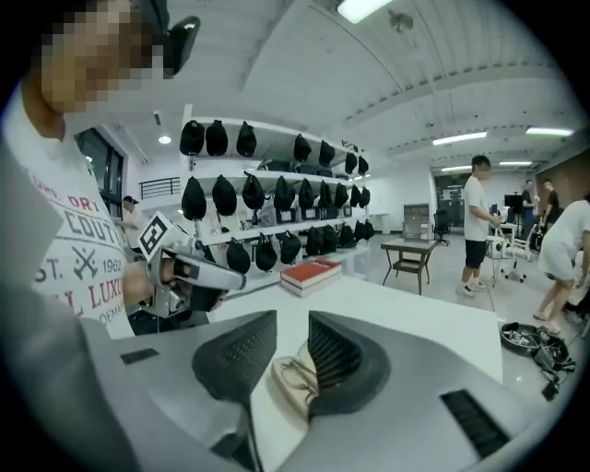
Which is closest to the camera between the point at (345, 233) and the point at (340, 119)?
Answer:
Of the point at (345, 233) and the point at (340, 119), the lower depth value goes to the point at (345, 233).
Estimate how far from the lens the point at (421, 220) is. Answer in centimeters.
Answer:
The camera's distance to the point at (421, 220) comes out to 352 cm.
I'm trying to tell which is farther from the camera, the point at (187, 179) or the point at (320, 290).
Answer:
Of the point at (187, 179) and the point at (320, 290), the one with the larger depth is the point at (187, 179).
does the point at (233, 234) sit closer to the lens than the point at (372, 180) does
Write 1 for yes and 0 for no.
Answer:
1
Between the point at (187, 179) and the point at (345, 233), how far is it? Answer in centimeters.
Answer:
The point at (345, 233) and the point at (187, 179) are 142 cm apart.
